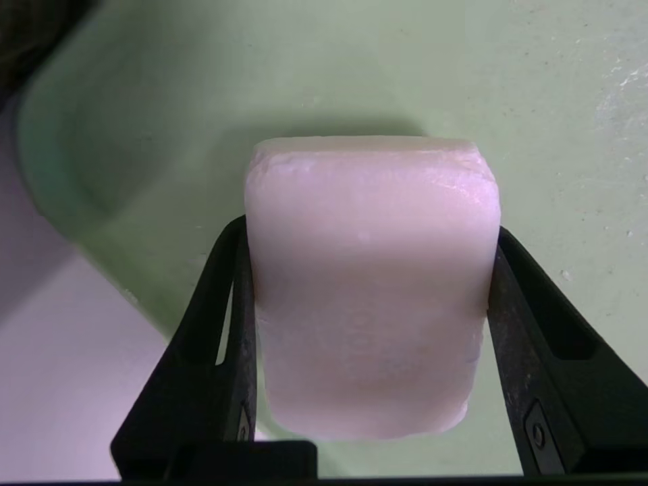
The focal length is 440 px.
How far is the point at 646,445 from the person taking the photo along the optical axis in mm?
66

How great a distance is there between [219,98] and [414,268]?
7.6cm

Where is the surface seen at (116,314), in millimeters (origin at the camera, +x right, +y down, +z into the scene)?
(-78, 27, 165)

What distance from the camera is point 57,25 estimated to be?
114mm

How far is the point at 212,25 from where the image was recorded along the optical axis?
0.12 m

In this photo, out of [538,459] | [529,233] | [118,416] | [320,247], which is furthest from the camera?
[118,416]

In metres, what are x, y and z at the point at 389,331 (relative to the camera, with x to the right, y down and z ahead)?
(0.018, 0.024, 0.116)

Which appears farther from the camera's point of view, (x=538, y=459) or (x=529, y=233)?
(x=529, y=233)

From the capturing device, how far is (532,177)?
0.425 feet

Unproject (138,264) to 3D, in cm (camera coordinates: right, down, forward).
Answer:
(-6.4, 0.7, 15.1)

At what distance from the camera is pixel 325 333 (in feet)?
0.38

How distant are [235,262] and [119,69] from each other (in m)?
0.07

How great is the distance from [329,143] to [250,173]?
0.02m

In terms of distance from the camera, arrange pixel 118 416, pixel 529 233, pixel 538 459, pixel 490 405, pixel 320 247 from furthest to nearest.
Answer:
pixel 118 416 → pixel 490 405 → pixel 529 233 → pixel 320 247 → pixel 538 459

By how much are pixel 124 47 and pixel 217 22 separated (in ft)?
0.09

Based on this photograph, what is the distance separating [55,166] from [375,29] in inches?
4.12

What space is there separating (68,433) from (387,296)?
0.17 m

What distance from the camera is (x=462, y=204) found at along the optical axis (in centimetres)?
10.3

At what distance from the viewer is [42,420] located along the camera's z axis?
0.19 metres

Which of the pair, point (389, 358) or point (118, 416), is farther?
point (118, 416)

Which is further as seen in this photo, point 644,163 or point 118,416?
point 118,416

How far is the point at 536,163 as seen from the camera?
5.03 inches

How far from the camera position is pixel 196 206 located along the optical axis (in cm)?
14.3
